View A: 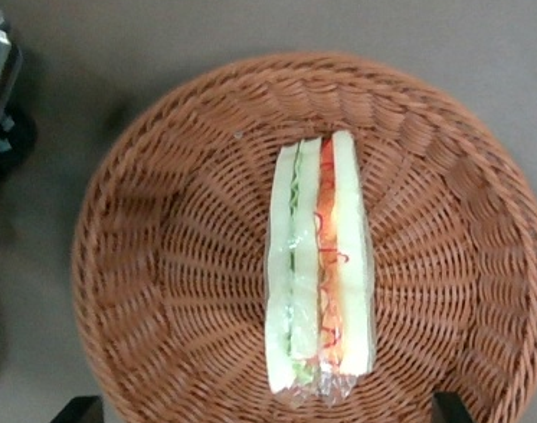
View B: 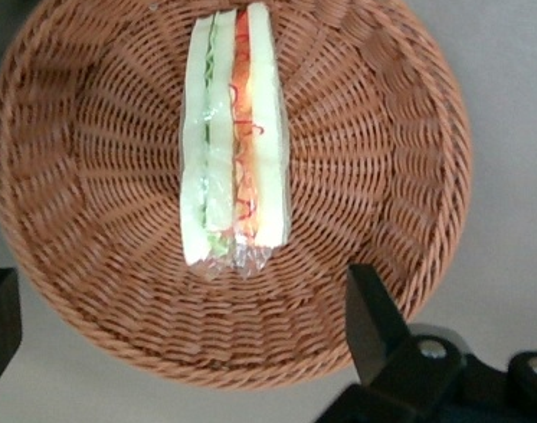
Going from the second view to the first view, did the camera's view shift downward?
no

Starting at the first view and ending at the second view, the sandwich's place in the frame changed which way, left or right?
left

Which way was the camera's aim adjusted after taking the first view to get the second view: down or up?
down

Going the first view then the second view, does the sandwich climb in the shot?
yes

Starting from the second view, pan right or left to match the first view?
left

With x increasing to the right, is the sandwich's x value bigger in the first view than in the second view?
yes

